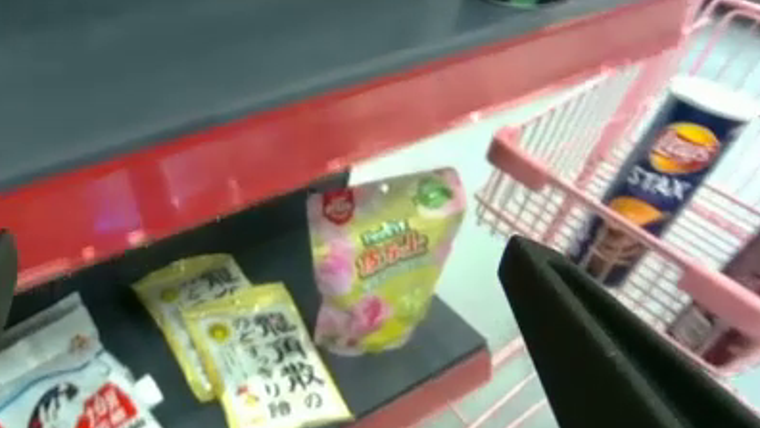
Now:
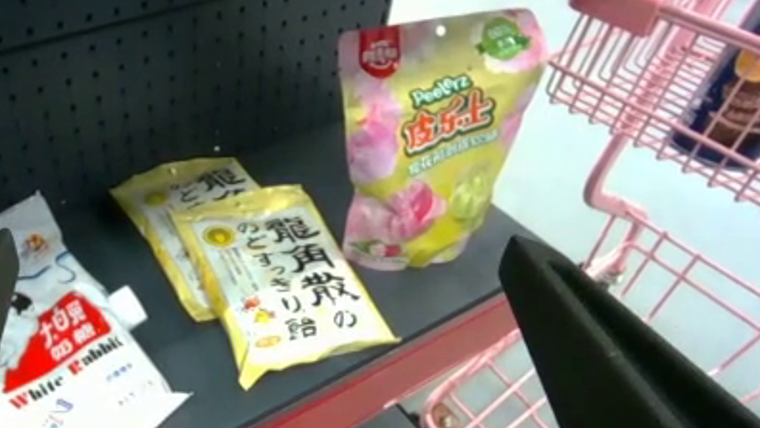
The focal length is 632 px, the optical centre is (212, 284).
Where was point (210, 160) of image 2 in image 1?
[211, 257]
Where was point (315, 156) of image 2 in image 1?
[296, 255]
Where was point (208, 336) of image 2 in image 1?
[209, 413]
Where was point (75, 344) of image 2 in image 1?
[112, 424]
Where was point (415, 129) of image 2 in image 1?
[366, 259]
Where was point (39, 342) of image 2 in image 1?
[85, 423]
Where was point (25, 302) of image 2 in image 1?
[74, 390]
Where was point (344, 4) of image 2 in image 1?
hidden
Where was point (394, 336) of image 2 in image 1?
[351, 414]
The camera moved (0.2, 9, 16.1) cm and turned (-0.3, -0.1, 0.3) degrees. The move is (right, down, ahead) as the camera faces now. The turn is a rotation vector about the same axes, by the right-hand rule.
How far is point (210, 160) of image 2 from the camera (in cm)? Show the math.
Same point in image 1: (211, 257)
Lens distortion: small
Without the rotation = (211, 257) rotated by (0.3, 0.1, -0.3) degrees = (212, 254)
Shift in y = 254 - 160 = 94 px
Pixels from centre = 254 - 284 = -30 px
Depth = (focal length * move down - pixels from centre * move ahead) / shift = (632 * 9 - (-30) * 16.1) / 94 = (5688 - (-483)) / 94 = 6171 / 94 = 65.6 cm
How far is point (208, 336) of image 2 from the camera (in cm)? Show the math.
Same point in image 1: (209, 413)
Lens distortion: small
Without the rotation = (209, 413) rotated by (0.3, 0.1, -0.3) degrees = (211, 410)
Shift in y = 410 - 336 = 74 px
Pixels from centre = 410 - 284 = 126 px
Depth = (focal length * move down - pixels from centre * move ahead) / shift = (632 * 9 - 126 * 16.1) / 74 = (5688 - 2028.6) / 74 = 3659.4 / 74 = 49.5 cm
